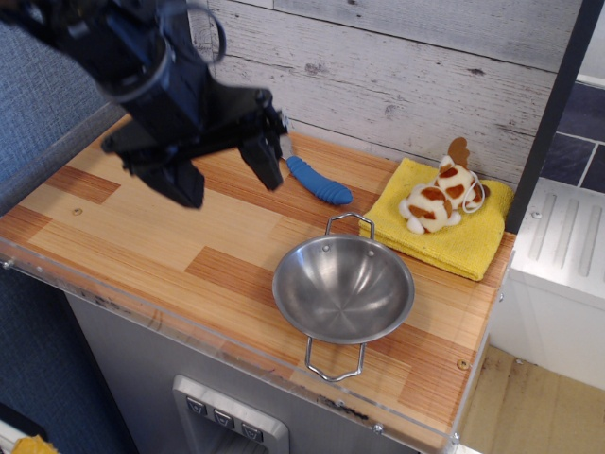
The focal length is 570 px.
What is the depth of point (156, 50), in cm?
26.6
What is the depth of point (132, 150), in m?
0.326
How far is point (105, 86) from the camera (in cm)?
26.5
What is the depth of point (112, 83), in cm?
26.3
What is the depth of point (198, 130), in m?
0.296
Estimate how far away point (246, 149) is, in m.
0.307
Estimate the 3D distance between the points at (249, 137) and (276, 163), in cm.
2.6
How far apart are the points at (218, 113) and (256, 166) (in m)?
0.038
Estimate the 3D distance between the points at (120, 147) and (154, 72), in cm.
6.9
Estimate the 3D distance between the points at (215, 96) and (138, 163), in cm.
6.0
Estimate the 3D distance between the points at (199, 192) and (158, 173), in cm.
4.6
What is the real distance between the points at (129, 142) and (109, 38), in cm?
8.1
